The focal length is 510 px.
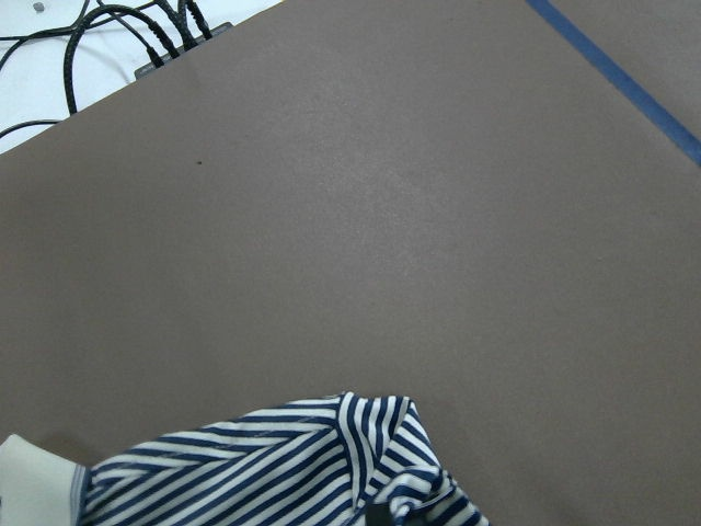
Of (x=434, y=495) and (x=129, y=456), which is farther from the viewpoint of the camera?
(x=129, y=456)

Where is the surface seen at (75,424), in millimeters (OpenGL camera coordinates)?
(-128, -76, -234)

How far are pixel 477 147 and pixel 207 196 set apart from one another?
145 millimetres

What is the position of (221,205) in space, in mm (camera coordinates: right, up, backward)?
(-69, 30, -270)

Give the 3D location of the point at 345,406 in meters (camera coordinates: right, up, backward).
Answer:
(-0.003, -0.060, -0.209)

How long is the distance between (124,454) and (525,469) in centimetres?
16.9

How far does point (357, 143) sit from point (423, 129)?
36 millimetres

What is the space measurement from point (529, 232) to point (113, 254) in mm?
212

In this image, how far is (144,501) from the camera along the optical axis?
211mm

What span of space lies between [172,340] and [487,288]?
152 millimetres

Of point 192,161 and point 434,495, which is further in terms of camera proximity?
point 192,161

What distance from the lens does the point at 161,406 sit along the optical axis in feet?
0.763

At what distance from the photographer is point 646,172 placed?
0.248 metres

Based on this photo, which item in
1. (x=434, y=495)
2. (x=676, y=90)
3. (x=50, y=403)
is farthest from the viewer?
(x=676, y=90)

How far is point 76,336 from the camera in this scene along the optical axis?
0.250m

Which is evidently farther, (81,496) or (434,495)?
(81,496)

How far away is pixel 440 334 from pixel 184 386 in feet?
0.395

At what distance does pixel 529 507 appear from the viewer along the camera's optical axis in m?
0.200

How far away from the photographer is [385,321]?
0.772 ft

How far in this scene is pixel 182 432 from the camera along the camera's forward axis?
222 millimetres

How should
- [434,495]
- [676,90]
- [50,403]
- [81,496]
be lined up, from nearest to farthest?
[434,495]
[81,496]
[50,403]
[676,90]

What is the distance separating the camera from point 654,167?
0.249 metres

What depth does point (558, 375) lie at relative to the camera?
0.218 metres
